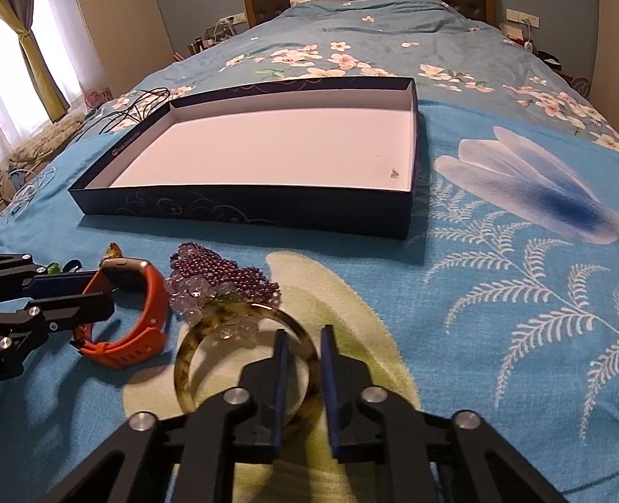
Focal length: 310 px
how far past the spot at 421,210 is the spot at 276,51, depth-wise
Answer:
54.0 cm
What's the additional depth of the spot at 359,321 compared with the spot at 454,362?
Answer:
2.1 cm
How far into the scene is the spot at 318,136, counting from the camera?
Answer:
24.9 cm
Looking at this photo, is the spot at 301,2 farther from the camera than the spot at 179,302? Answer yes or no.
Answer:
yes
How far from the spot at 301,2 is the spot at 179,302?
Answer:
220.7 cm
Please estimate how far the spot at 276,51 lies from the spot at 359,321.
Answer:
83.6 cm
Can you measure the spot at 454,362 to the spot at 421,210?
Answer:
9.5 cm
